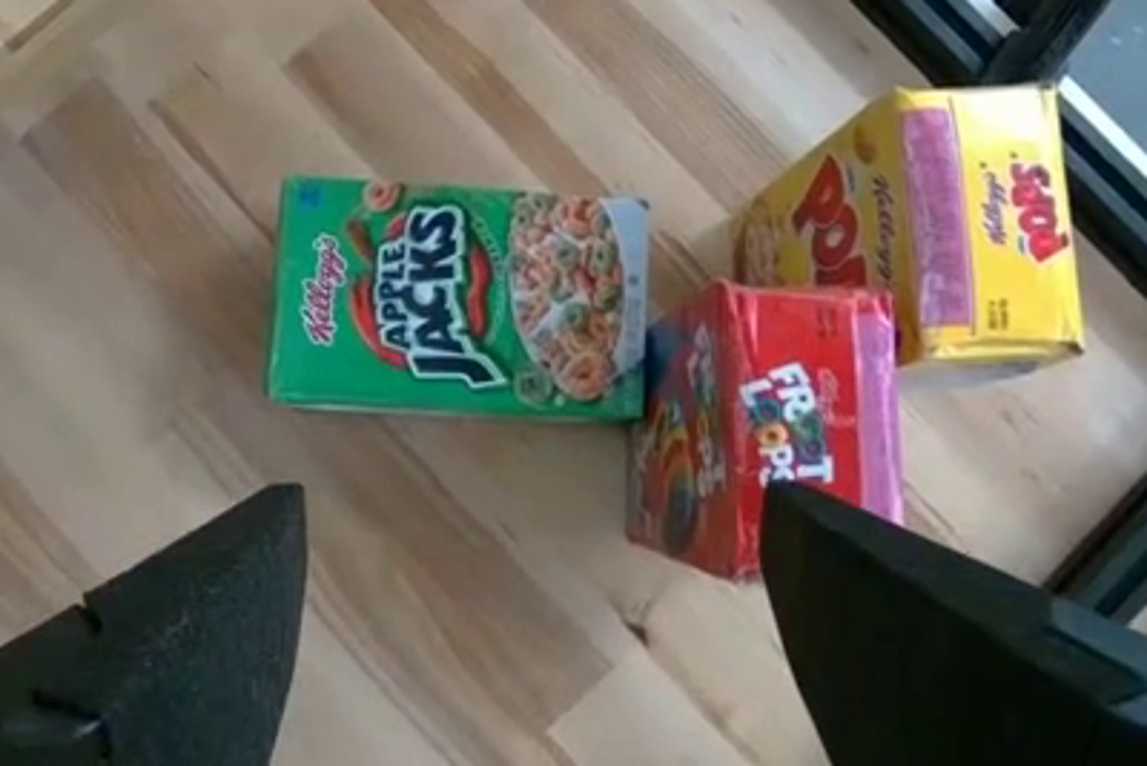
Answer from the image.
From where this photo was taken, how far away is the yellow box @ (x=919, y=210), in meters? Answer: 0.229 meters
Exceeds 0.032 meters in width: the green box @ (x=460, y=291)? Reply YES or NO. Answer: YES
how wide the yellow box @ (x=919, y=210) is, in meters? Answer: 0.069 meters
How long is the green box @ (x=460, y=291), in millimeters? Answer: 120 millimeters
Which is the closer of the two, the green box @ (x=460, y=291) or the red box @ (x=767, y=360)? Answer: the red box
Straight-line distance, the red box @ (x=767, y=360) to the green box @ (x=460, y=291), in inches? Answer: 4.4 inches
